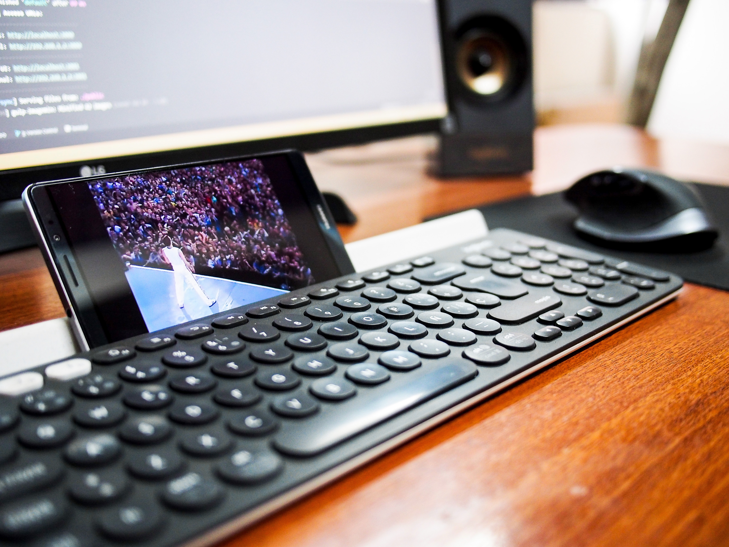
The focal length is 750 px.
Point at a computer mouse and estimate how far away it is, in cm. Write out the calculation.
Position in the image: (641, 211)
Endpoints: (565, 197), (715, 227)
Apparent span = √((715 − 565)² + (227 − 197)²) = 153 px
True span ≈ 9.6 cm
Distance = focal length × true span / apparent span = 750 × 9.6 / 153 = 47.1 cm
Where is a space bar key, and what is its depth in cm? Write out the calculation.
Position in the image: (369, 410)
Endpoints: (278, 448), (475, 367)
Apparent span = √((475 − 278)² + (448 − 367)²) = 213 px
True span ≈ 7.4 cm
Distance = focal length × true span / apparent span = 750 × 7.4 / 213 = 26.1 cm
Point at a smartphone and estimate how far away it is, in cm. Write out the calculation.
Position in the image: (183, 240)
Endpoints: (46, 258), (331, 223)
Apparent span = √((331 − 46)² + (258 − 223)²) = 287 px
True span ≈ 12.9 cm
Distance = focal length × true span / apparent span = 750 × 12.9 / 287 = 33.7 cm
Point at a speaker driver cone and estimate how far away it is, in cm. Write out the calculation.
Position in the image: (484, 63)
Endpoints: (469, 32), (498, 92)
Apparent span = √((498 − 469)² + (92 − 32)²) = 67 px
True span ≈ 6.2 cm
Distance = focal length × true span / apparent span = 750 × 6.2 / 67 = 69.4 cm
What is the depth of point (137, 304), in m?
0.312
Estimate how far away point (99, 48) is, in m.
0.388
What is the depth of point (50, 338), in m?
0.308
